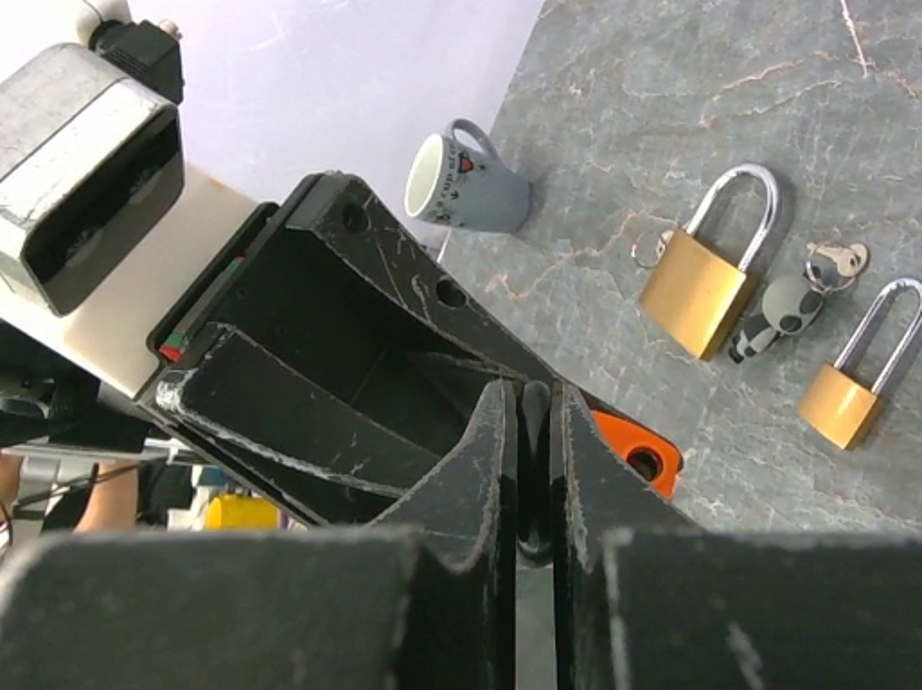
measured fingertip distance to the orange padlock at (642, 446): 4.8 cm.
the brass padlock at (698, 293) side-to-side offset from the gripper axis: 8.2 cm to the right.
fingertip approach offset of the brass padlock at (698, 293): 16.2 cm.
